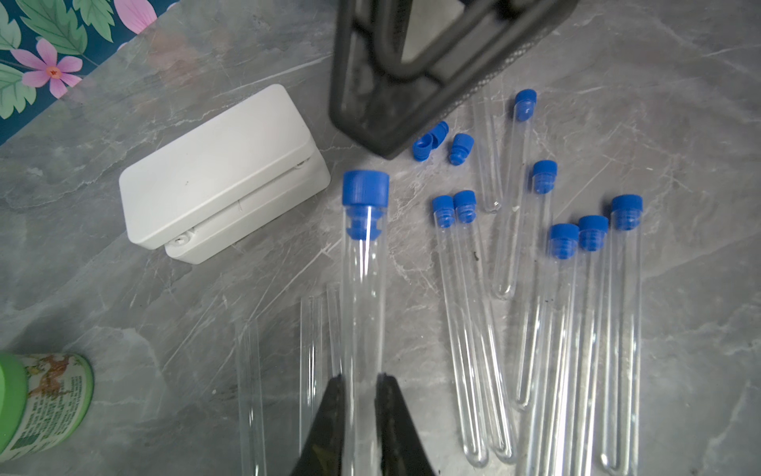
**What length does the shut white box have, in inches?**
That's around 5.5 in.

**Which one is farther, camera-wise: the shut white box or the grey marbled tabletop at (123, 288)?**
The grey marbled tabletop is more distant.

